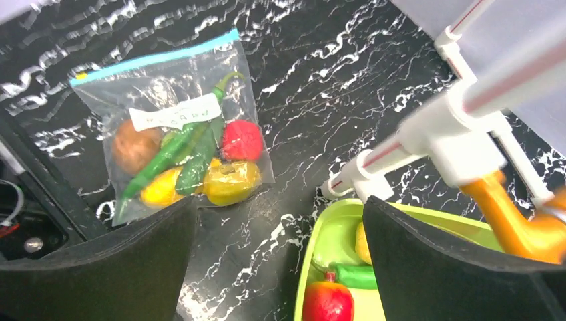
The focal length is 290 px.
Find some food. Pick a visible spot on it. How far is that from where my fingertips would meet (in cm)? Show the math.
Where the fingertips would meet: pixel (279, 200), depth: about 14.9 cm
Food: pixel (136, 144), depth: about 40.5 cm
Ahead = object depth - fingertip depth = 40.5 - 14.9 = 25.6 cm
Right of the fingertips: about -20.5 cm
Down from the fingertips: about -4.6 cm
Distance = sqrt(ahead^2 + right^2 + down^2) = sqrt(25.6^2 + (-20.5)^2 + (-4.6)^2) = 33.1 cm
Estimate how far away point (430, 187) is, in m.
0.518
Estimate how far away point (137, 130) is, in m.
0.403
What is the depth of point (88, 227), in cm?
42.2
